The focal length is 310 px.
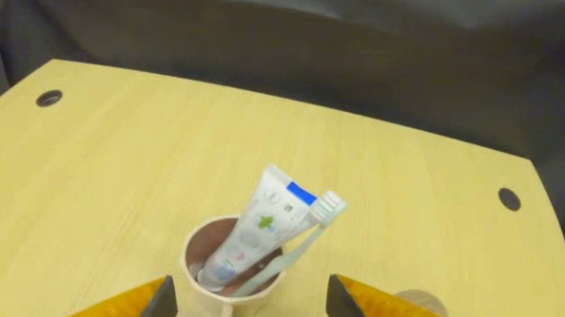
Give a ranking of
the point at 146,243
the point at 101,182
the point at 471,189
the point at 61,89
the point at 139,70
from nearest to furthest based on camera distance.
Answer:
the point at 146,243
the point at 101,182
the point at 471,189
the point at 61,89
the point at 139,70

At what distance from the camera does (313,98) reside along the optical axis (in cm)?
56.8

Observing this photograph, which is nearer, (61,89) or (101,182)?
(101,182)

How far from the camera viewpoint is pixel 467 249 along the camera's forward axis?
34.2cm

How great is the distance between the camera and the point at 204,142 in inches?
16.98

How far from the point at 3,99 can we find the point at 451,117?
3.013 ft

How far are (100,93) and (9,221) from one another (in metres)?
0.345

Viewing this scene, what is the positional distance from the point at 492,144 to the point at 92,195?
69.4cm

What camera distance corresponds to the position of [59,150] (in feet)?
1.208

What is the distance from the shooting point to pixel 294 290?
0.914ft

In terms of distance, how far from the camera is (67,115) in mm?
441

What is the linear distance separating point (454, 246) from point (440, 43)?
0.343 m

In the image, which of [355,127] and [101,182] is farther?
[355,127]

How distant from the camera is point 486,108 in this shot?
1.535 ft

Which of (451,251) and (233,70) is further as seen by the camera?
(233,70)

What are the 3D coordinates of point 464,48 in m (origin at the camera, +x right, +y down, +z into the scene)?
(0.298, -0.194, 0.402)

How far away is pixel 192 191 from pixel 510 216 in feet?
1.615

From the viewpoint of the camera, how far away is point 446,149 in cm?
51.6

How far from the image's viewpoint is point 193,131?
0.448m

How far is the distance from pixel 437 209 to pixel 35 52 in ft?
3.437

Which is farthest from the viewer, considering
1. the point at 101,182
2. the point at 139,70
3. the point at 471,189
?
the point at 139,70

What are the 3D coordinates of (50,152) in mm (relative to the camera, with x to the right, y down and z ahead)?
(-342, -6, 362)

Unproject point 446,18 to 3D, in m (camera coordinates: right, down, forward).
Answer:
(0.258, -0.238, 0.377)
